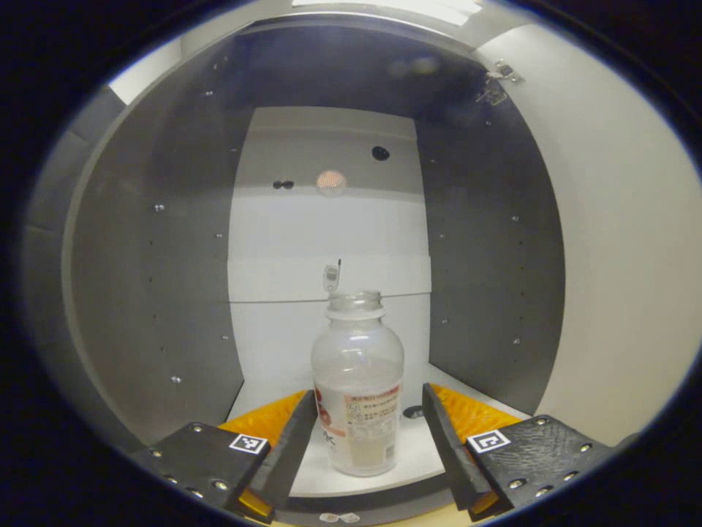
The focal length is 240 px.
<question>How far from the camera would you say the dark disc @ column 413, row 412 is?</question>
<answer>about 254 millimetres</answer>
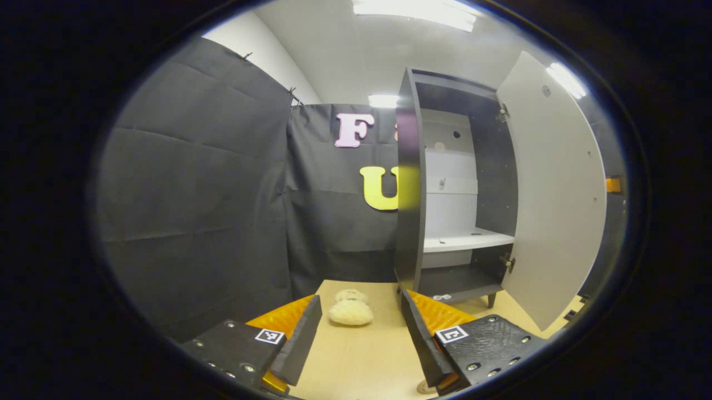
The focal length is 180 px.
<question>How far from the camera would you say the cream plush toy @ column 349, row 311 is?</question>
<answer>about 477 millimetres</answer>
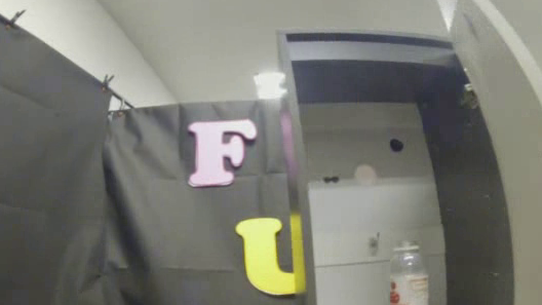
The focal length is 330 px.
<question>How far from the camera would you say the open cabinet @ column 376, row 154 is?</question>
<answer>about 823 millimetres</answer>
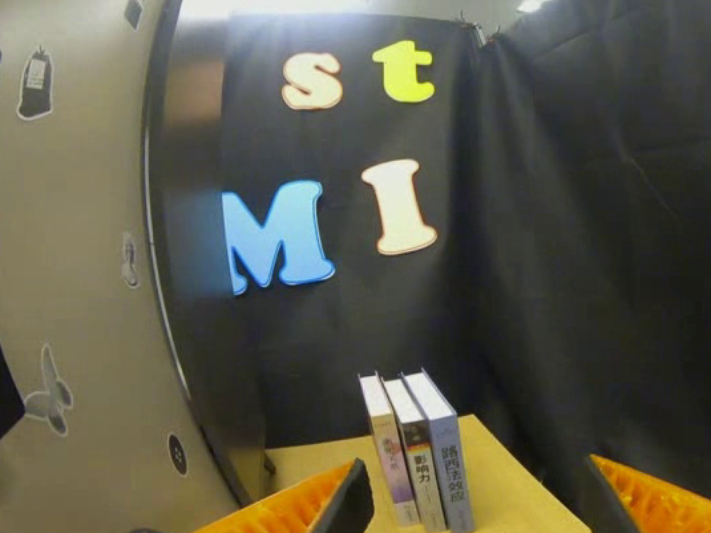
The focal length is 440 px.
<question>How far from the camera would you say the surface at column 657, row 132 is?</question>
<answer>about 609 millimetres</answer>
